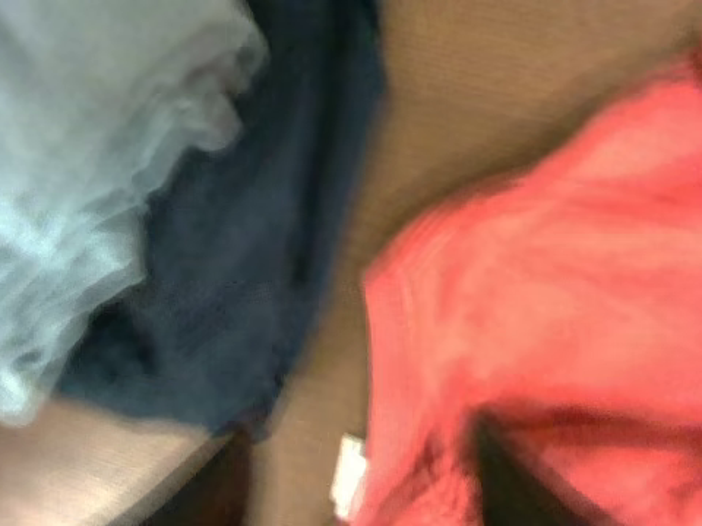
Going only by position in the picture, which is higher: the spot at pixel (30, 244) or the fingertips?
the spot at pixel (30, 244)
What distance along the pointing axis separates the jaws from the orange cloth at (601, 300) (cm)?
11.3
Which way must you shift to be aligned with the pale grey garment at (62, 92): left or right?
left
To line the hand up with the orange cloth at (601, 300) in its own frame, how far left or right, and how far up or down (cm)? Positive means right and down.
(10.6, 3.6)
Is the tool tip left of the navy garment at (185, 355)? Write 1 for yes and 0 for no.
0
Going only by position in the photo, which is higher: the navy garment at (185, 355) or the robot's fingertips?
the navy garment at (185, 355)
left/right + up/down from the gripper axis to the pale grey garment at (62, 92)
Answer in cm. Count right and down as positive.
(-9.9, -5.5)
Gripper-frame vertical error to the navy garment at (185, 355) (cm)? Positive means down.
4.8
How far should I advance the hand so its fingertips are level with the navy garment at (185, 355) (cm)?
8.8
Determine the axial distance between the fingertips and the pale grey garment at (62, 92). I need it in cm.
9.1
